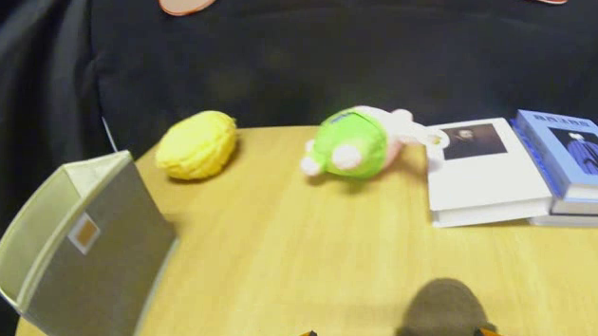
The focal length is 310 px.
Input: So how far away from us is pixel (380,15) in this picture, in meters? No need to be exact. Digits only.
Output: 0.59
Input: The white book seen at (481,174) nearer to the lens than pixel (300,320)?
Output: No
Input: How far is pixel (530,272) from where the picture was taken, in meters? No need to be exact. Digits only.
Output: 0.27
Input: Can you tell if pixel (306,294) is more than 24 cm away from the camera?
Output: Yes
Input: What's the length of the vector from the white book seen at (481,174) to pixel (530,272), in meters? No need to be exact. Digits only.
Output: 0.17
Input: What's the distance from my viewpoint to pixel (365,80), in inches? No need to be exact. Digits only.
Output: 27
